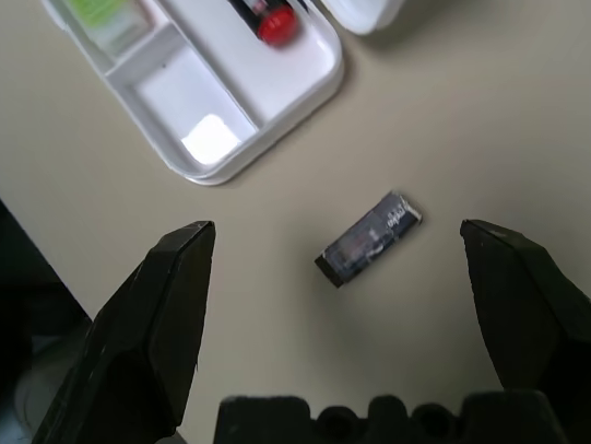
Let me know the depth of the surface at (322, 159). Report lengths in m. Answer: Approximately 0.183 metres
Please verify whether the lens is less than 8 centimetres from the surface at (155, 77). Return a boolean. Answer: False
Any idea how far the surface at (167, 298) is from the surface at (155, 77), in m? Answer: Approximately 0.130 metres
